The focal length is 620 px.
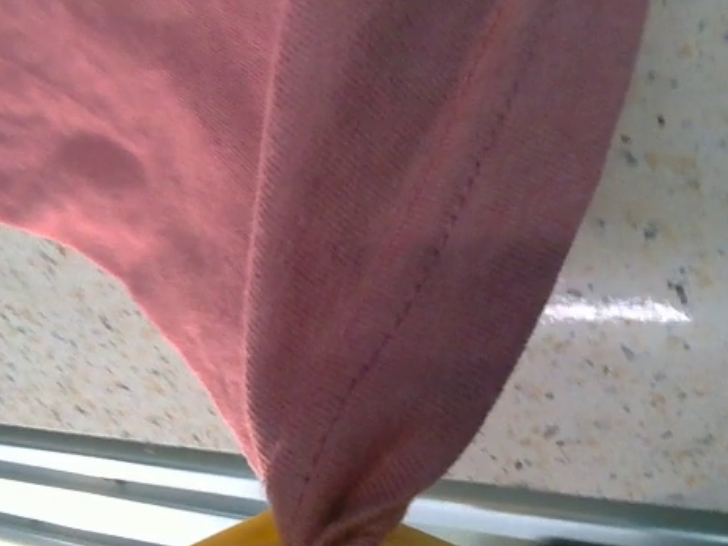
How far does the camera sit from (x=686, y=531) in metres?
0.158

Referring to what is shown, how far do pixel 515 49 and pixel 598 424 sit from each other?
0.307 feet

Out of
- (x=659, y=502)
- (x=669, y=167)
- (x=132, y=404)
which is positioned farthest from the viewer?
(x=132, y=404)

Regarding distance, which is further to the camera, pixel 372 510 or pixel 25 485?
pixel 25 485

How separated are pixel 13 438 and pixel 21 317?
6.1 cm

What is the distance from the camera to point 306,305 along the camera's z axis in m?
0.091

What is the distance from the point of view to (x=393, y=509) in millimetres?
83

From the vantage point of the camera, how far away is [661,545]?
6.37 inches

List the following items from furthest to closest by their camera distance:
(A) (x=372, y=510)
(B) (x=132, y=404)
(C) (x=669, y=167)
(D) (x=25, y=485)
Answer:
(D) (x=25, y=485) > (B) (x=132, y=404) > (C) (x=669, y=167) > (A) (x=372, y=510)

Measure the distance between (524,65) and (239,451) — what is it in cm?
14.5

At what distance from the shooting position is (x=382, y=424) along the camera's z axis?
86 mm

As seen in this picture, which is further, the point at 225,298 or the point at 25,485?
the point at 25,485

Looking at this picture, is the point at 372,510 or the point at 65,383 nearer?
the point at 372,510

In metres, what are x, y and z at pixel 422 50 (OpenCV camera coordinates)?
(0.010, -0.037, 0.105)

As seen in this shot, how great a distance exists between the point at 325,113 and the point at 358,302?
1.23 inches

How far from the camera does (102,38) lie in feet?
0.518

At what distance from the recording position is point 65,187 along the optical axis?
0.174 metres

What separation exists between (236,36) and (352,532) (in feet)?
0.381

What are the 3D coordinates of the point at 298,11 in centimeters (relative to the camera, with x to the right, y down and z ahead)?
(-1.1, -4.4, 10.4)

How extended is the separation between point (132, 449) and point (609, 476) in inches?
6.16

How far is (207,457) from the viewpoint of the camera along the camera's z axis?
20.2cm

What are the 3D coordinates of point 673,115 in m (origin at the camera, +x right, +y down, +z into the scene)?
(0.061, -0.031, 0.128)

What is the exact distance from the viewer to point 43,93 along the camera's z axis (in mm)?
170
